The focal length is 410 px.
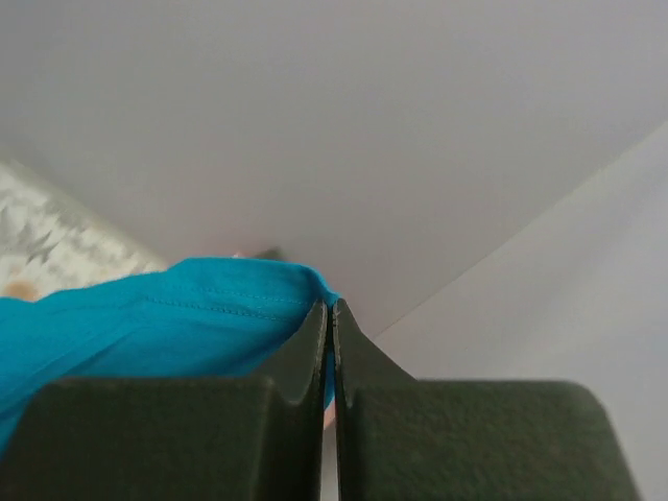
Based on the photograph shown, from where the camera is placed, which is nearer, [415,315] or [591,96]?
[591,96]

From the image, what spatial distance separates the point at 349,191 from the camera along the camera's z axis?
658 mm

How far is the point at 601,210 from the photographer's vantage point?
51.7cm

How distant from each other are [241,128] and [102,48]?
233mm

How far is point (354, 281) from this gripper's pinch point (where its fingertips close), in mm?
604

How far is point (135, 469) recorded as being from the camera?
3.0cm

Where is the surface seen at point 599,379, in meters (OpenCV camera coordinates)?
(0.252, 0.118, 0.385)

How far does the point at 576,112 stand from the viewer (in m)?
0.534

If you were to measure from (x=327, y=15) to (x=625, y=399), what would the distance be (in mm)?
543

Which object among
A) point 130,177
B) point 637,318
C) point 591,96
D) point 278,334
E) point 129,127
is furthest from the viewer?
point 130,177

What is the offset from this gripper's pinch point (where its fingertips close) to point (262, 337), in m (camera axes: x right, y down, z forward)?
(-0.026, 0.012, 0.008)

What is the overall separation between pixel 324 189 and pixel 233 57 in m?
0.232

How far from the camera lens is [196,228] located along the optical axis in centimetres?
74.9

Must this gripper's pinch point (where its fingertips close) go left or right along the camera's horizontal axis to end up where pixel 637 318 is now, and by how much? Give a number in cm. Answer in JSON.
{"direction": "right", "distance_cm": 29.3}

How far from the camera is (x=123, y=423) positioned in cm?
3.2

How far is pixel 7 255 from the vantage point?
0.615 metres

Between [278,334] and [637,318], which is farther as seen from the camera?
[637,318]

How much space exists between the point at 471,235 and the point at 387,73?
28.1 cm

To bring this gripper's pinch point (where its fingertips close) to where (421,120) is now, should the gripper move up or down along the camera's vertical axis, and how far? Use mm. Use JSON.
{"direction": "up", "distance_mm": 210}

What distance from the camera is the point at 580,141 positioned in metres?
0.551

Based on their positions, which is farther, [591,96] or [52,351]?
[591,96]

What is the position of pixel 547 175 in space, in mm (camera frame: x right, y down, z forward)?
(306, -114, 585)

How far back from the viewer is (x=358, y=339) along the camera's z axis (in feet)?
0.338

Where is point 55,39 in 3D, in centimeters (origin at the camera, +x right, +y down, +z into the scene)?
(-41.9, -32.5, 61.0)

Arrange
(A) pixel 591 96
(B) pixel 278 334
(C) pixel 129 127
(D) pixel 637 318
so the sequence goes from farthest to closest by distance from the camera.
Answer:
(C) pixel 129 127 → (A) pixel 591 96 → (D) pixel 637 318 → (B) pixel 278 334

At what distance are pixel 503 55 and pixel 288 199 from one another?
374mm

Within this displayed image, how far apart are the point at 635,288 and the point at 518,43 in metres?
0.323
